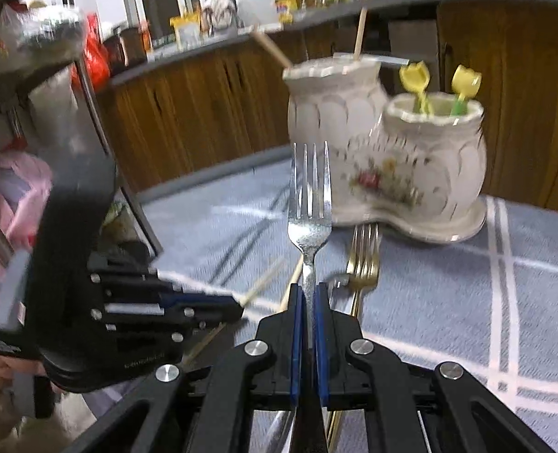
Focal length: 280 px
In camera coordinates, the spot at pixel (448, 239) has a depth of 0.203 meters.
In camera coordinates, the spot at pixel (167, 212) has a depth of 1.498 meters.
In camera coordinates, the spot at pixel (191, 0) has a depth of 1.496 meters.
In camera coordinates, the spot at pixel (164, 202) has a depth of 1.600 meters.
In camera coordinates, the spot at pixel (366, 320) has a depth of 0.191 meters.
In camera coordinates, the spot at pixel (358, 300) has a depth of 0.206 meters.
